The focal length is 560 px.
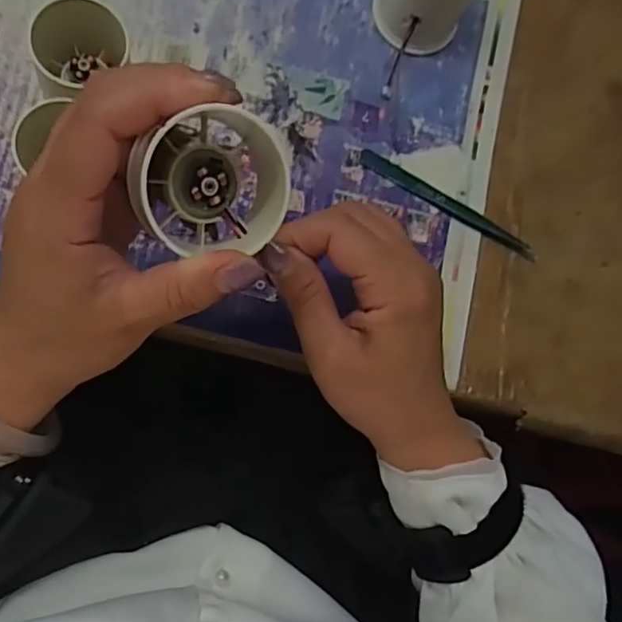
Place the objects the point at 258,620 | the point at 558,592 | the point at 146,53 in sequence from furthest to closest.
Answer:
the point at 146,53 > the point at 558,592 > the point at 258,620

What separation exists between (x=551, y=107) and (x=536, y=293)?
0.421 ft

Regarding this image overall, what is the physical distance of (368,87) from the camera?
396 mm

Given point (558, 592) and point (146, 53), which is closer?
point (558, 592)

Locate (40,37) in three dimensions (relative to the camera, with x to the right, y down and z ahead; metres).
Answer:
(-0.141, -0.136, 0.297)

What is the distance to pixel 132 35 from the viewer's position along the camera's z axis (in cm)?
36.6

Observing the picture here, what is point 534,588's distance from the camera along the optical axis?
0.27 m

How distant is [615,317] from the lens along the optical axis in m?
0.39

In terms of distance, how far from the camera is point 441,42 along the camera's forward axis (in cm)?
40.9

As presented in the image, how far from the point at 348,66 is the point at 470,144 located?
94 millimetres

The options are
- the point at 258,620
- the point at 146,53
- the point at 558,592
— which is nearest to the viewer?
the point at 258,620

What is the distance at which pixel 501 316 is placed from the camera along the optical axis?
373mm

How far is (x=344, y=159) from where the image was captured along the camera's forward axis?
378 mm

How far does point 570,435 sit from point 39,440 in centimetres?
31.6

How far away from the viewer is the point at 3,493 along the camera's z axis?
236 millimetres

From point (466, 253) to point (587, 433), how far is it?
13.6cm

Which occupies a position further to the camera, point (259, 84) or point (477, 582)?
point (259, 84)

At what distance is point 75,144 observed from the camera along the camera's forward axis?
18.5 cm

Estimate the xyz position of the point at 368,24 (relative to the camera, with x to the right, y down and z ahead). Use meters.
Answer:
(0.032, -0.178, 0.406)

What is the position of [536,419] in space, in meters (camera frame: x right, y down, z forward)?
(0.139, 0.073, 0.367)

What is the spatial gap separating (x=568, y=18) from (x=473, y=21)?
0.07 metres

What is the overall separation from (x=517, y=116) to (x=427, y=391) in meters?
0.24
